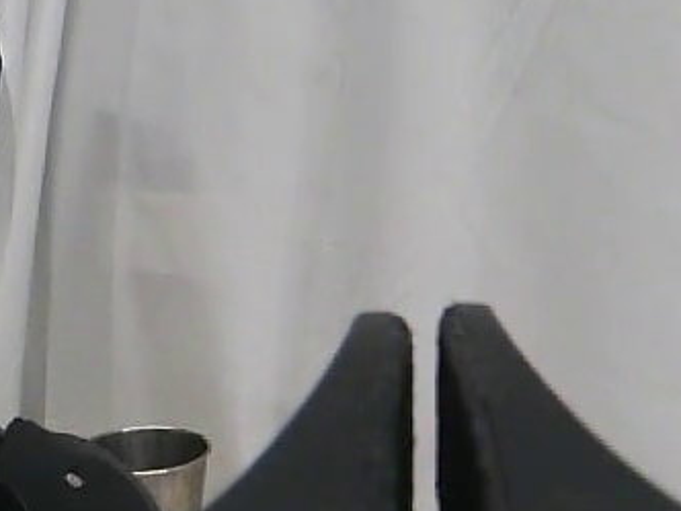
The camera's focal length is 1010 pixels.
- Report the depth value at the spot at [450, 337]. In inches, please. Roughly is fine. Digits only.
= 4
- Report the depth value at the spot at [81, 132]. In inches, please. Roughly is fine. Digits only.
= 41
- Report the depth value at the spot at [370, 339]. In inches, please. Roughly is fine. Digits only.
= 4
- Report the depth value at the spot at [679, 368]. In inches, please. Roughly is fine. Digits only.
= 26
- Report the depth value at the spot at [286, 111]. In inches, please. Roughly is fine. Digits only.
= 34
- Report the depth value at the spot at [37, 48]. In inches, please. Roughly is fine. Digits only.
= 40
